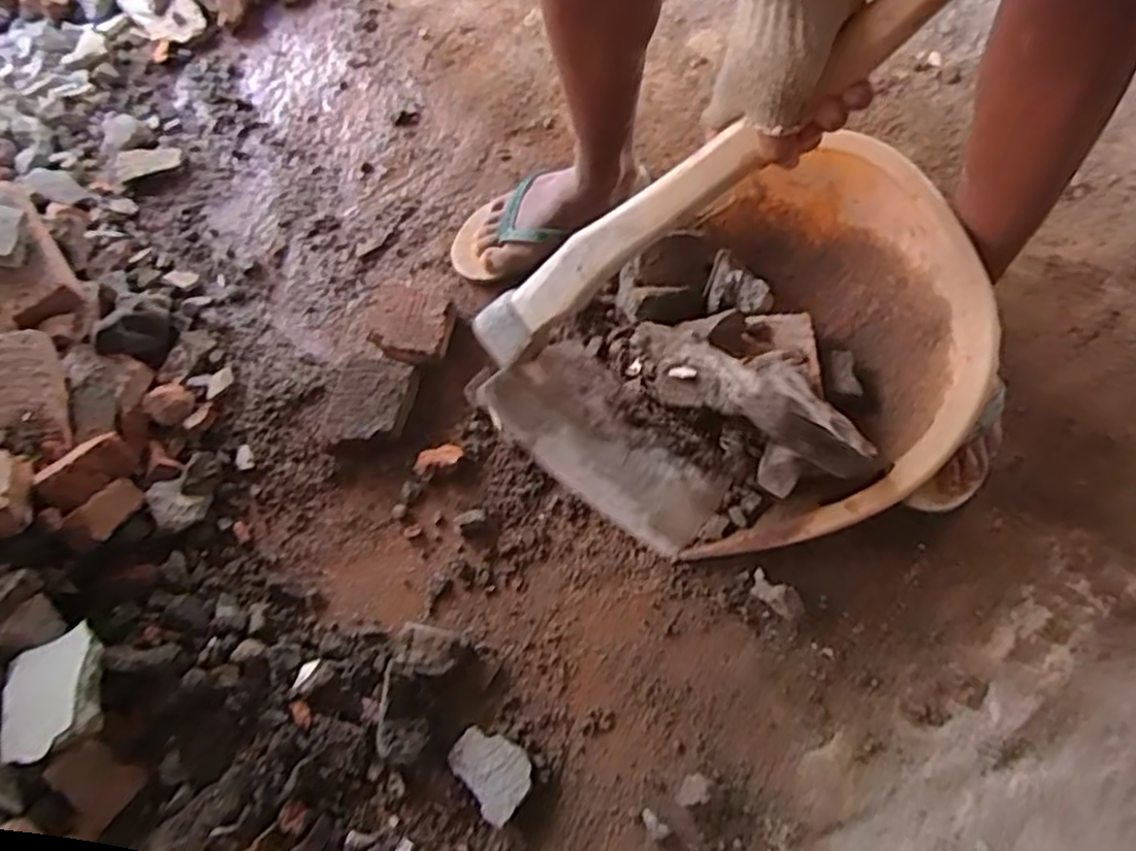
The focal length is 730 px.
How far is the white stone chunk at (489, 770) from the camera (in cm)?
71.2
